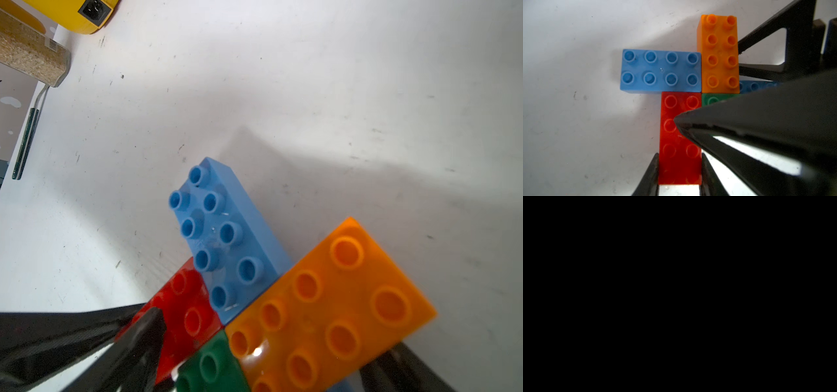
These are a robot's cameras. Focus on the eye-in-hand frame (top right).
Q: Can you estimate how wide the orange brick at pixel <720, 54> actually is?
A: 3.1 centimeters
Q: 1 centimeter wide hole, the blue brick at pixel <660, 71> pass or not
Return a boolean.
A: false
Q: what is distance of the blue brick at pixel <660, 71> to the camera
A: 8.6 centimeters
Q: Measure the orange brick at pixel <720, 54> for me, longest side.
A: 6.0 centimeters
